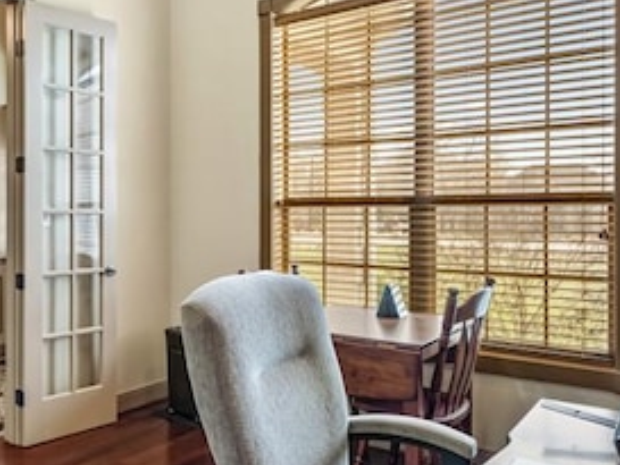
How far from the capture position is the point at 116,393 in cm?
381

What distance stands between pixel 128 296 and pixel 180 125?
1.17 meters

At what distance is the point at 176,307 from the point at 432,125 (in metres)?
2.00

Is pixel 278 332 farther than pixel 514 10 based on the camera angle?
No

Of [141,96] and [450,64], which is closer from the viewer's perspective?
[450,64]

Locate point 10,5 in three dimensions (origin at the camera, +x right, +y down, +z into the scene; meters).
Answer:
(-1.61, -1.22, 3.38)

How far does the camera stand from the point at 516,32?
130 inches

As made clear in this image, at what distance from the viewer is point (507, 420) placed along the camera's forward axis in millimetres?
3321

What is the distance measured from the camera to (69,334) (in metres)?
3.52

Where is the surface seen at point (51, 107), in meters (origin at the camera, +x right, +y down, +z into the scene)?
(-1.42, -0.68, 3.47)

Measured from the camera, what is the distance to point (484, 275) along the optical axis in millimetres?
3393

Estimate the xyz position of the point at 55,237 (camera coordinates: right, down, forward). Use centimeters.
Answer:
(-141, 2, 347)

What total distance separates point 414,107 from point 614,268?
1194mm

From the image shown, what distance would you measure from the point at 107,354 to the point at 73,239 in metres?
0.71

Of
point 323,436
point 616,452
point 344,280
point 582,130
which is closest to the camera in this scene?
point 616,452

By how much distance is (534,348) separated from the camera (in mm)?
3289

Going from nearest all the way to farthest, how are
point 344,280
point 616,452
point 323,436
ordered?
point 616,452 < point 323,436 < point 344,280

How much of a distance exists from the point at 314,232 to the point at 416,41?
1137mm

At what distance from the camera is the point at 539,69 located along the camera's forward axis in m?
3.25

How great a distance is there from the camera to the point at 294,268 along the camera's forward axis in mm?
3814

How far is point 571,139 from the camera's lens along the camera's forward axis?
319cm

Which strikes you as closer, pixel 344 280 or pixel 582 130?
pixel 582 130

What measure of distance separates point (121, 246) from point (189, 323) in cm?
273
